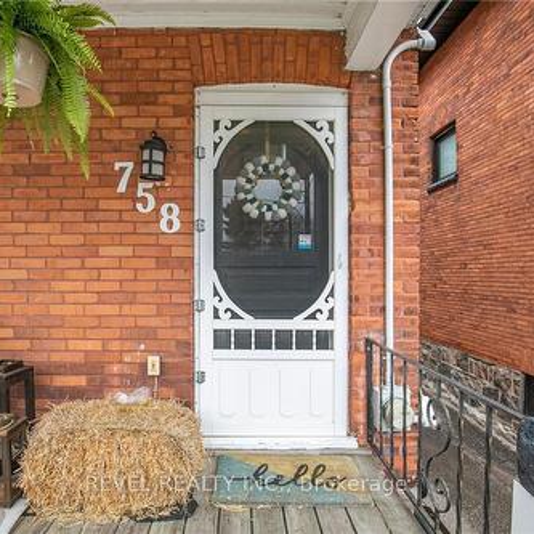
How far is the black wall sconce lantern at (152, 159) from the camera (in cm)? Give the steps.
Edge pixels: (154, 131), (154, 182)
Physical size: about 28.9 cm
Size in pixels = 182 - 131 = 51 px
Focal length: about 460 px
Depth = focal length * physical size / size in pixels = 460 * 28.9 / 51 = 260.7 cm
